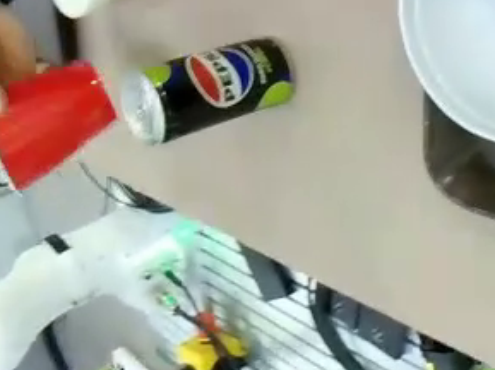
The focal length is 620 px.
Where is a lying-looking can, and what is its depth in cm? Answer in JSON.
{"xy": [173, 100], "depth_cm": 38.3}
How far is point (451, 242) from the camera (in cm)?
39.4
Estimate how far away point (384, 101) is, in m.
0.39
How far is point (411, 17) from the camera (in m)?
0.29
